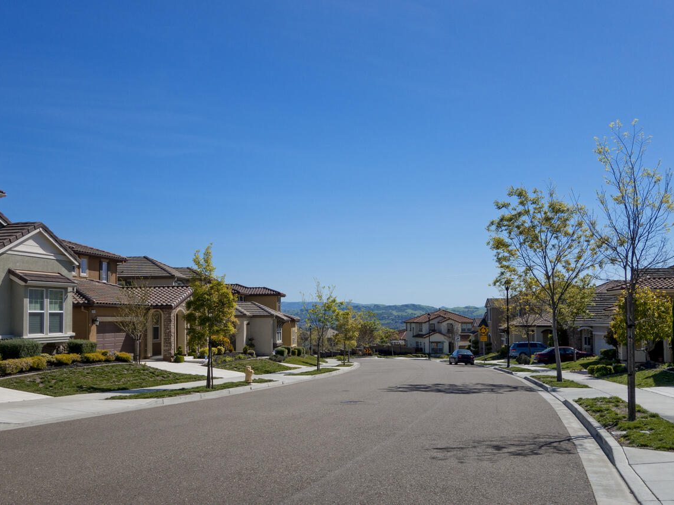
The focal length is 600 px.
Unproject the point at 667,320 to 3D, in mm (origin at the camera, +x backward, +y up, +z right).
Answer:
(-26909, -3018, 14670)

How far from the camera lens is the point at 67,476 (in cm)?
841

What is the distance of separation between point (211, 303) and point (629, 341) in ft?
49.5

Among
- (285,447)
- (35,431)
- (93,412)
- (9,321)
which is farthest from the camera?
(9,321)

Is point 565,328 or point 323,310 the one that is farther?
point 565,328

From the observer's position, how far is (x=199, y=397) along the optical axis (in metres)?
20.2

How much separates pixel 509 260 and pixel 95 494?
2457 centimetres

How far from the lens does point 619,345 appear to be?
33.9m

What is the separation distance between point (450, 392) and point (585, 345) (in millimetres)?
39654

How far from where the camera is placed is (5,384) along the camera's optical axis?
19.7m

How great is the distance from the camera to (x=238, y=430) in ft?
41.0

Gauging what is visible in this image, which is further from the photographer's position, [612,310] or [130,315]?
[612,310]

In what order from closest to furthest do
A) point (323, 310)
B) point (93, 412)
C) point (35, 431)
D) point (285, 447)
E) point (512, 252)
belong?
1. point (285, 447)
2. point (35, 431)
3. point (93, 412)
4. point (512, 252)
5. point (323, 310)

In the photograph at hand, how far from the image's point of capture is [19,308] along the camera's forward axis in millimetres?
23820

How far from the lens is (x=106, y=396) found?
19130mm

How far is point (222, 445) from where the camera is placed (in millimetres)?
10697

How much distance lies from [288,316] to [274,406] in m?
38.9

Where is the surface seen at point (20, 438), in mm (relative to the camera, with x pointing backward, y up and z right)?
(-11725, -3690, -6279)

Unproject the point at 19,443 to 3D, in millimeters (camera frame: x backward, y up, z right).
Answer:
(-11161, -3602, -6000)

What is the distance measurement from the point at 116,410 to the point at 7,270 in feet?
35.9

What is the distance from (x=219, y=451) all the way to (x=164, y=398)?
9.68m

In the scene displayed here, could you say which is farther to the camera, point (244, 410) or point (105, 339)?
point (105, 339)

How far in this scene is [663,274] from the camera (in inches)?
1635
